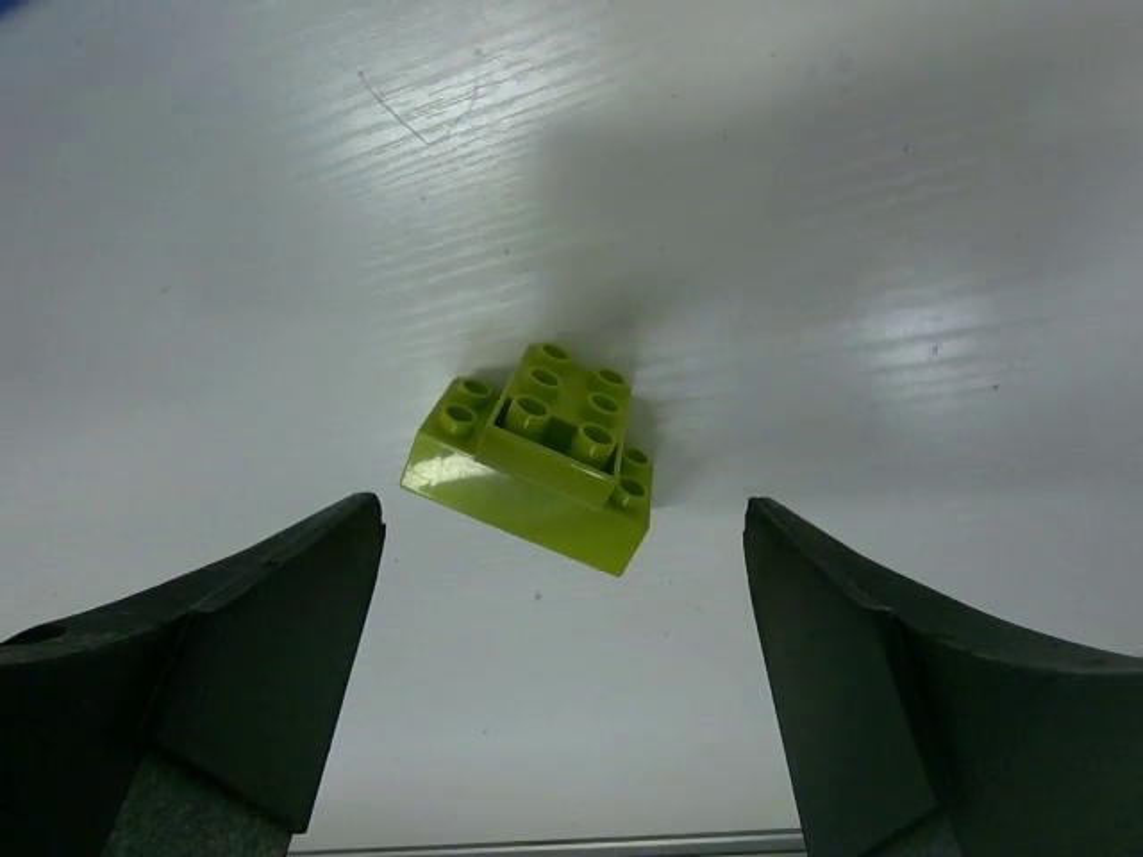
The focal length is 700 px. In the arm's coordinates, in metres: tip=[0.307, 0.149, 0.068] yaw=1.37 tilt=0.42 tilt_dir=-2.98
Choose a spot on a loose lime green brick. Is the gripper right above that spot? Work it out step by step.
Loose lime green brick: at (534, 456)
Spot straight below the gripper: (572, 478)
Gap right in the picture ≈ -0.009 m
Gap up in the picture ≈ 0.005 m
Picture right, in the arm's axes = (cos(yaw), sin(yaw)) = (cos(1.37), sin(1.37)) = (0.199, 0.980)
Picture up, in the arm's axes = (-sin(yaw), cos(yaw)) = (-0.980, 0.199)
Move = gap right · picture right + gap up · picture up = -0.009 · (0.199, 0.980) + 0.005 · (-0.980, 0.199) = (-0.007, -0.008) m
Goal = tip + move = (0.307, 0.149) + (-0.007, -0.008) = (0.300, 0.141) m
Distance to move = √((-0.007)² + (-0.008)²) = 0.011 m
Lined up (within 0.02 m)? 0.011 < 0.02, so yes
